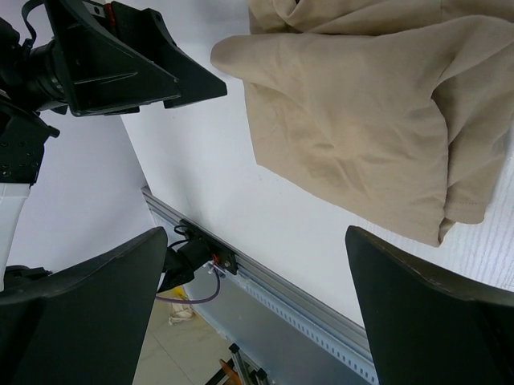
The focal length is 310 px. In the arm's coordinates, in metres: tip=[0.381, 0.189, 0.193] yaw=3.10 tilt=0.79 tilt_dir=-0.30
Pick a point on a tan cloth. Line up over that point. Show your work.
Tan cloth: pixel (381, 112)
Going straight down, the gripper lands at: (380, 139)
Gap right in the image ≈ 0.003 m
Gap up in the image ≈ 0.027 m
Image right, in the arm's axes = (cos(yaw), sin(yaw)) = (cos(3.10), sin(3.10)) = (-0.999, 0.042)
Image up, in the arm's axes = (-sin(yaw), cos(yaw)) = (-0.042, -0.999)
Move = gap right × image right + gap up × image up = 0.003 × (-0.999, 0.042) + 0.027 × (-0.042, -0.999) = (-0.004, -0.027) m
Target = tip + move = (0.381, 0.189) + (-0.004, -0.027) = (0.377, 0.162) m
Length of the move = √((-0.004)² + (-0.027)²) = 0.027 m
Lined up to begin with (within 0.02 m)? 0.027 ≥ 0.02, so no
